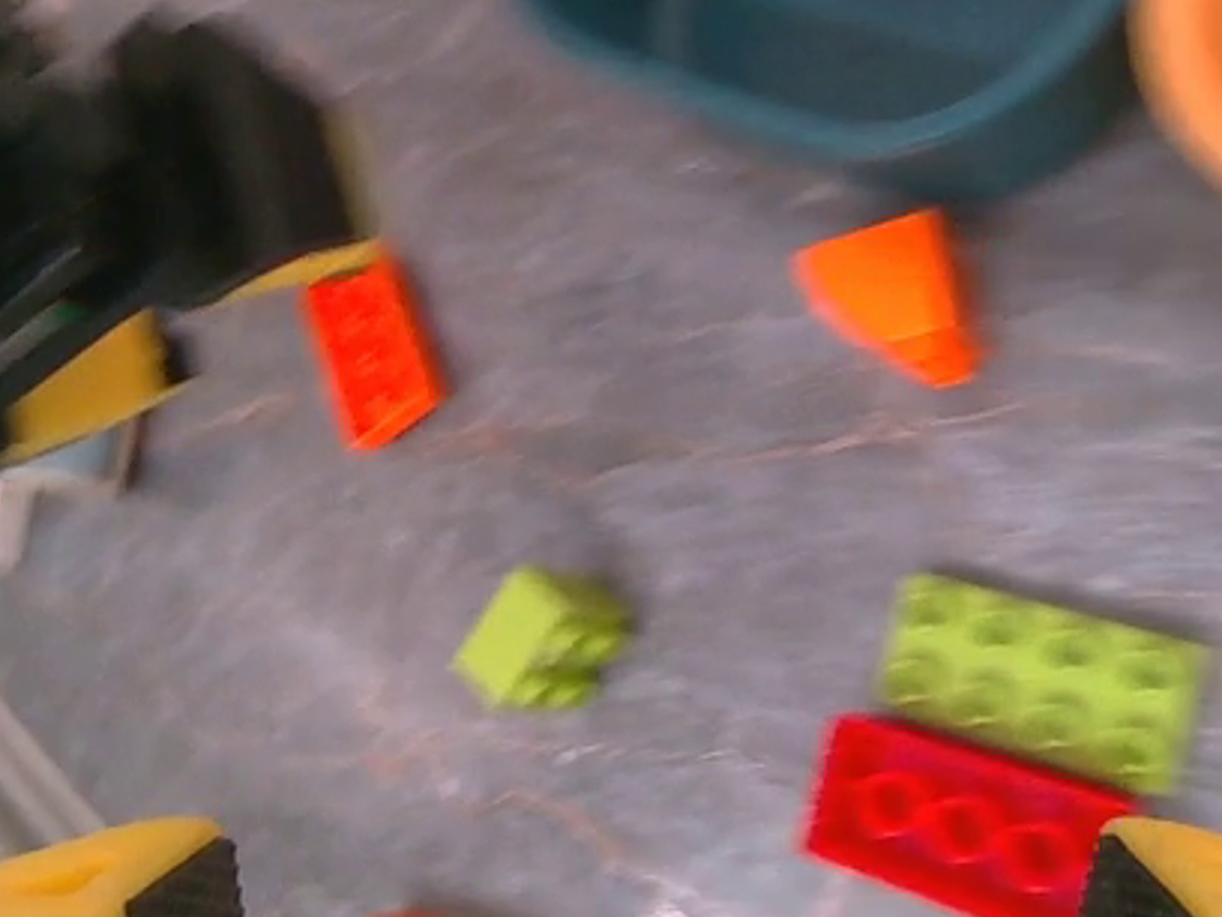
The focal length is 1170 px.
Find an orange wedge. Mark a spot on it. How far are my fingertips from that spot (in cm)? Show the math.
Where the fingertips would meet: at (660, 874), depth ~ 9.3 cm
Orange wedge: at (891, 295), depth ~ 26.3 cm
Forward = object depth - fingertip depth = 26.3 - 9.3 = 17.0 cm
Right of the fingertips ~ 5.2 cm
Down from the fingertips ~ -6.6 cm
Distance = sqrt(forward**2 + right**2 + down**2) = sqrt(17.0**2 + 5.2**2 + (-6.6)**2) = 19.0 cm
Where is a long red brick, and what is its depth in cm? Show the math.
Pixel: (974, 828)
Edges: (932, 901), (991, 750)
Size in the image = sqrt((991 - 932)**2 + (901 - 750)**2) = 162 px
Physical size ~ 3.3 cm
Depth = focal length * physical size / size in the image = 1170 * 3.3 / 162 = 23.8 cm
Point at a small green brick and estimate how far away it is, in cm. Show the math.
Pixel: (540, 636)
Edges: (503, 706), (589, 576)
Size in the image = sqrt((589 - 503)**2 + (706 - 576)**2) = 156 px
Physical size ~ 4.1 cm
Depth = focal length * physical size / size in the image = 1170 * 4.1 / 156 = 30.8 cm
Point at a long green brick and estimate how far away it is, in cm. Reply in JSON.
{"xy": [1046, 678], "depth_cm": 25.0}
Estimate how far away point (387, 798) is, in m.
0.344
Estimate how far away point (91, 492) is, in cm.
44.3
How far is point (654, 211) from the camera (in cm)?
33.9
